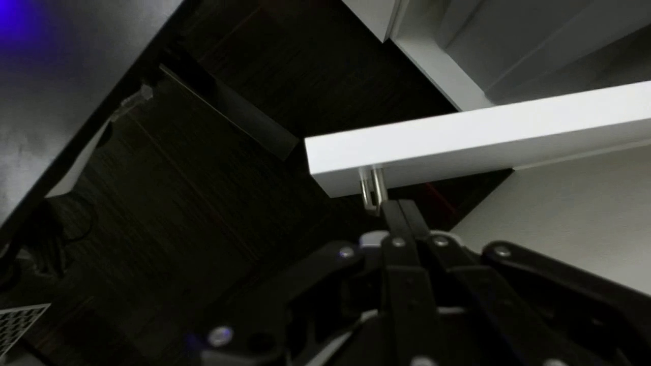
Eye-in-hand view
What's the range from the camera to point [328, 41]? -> Approximately 1.063 metres
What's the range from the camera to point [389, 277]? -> Approximately 0.100 metres
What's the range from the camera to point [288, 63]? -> Approximately 1.057 metres
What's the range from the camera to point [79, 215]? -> Approximately 0.970 metres
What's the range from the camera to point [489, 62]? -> Approximately 0.831 metres
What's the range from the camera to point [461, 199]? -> Approximately 1.035 metres
